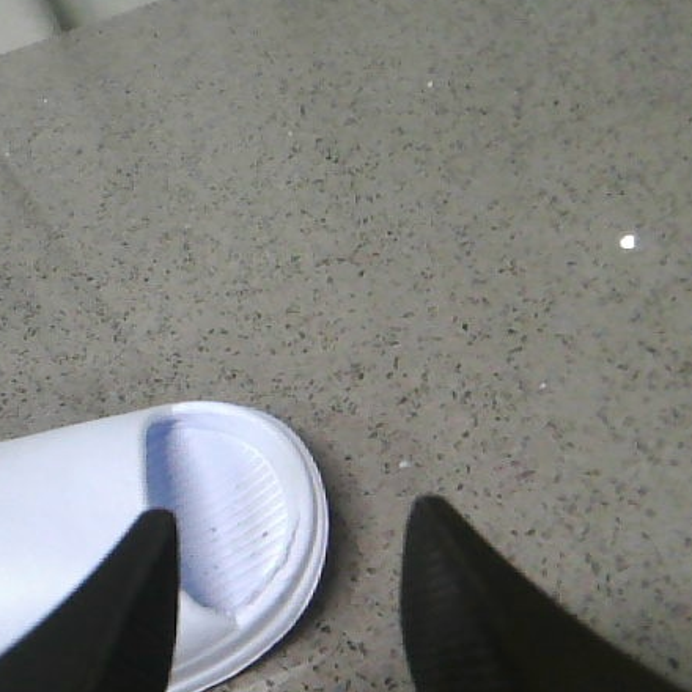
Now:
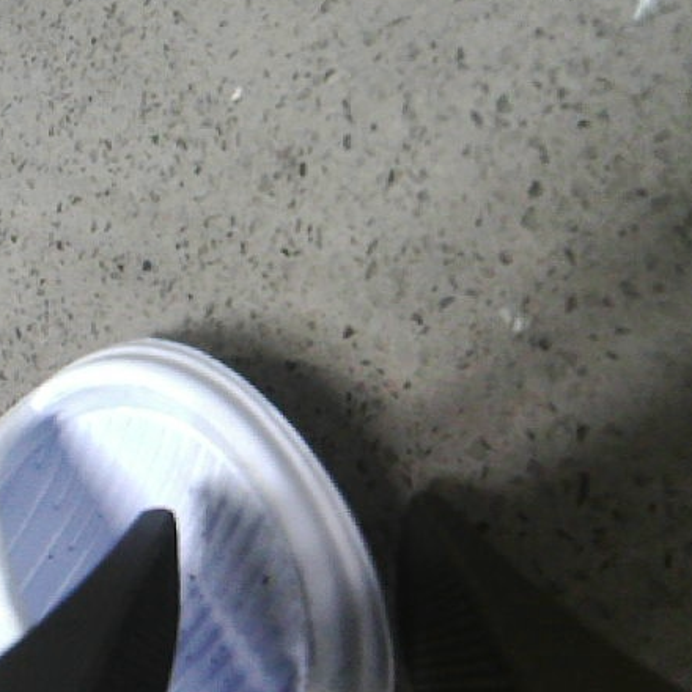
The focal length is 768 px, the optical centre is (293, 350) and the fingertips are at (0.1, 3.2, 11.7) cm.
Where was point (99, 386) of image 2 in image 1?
[215, 414]
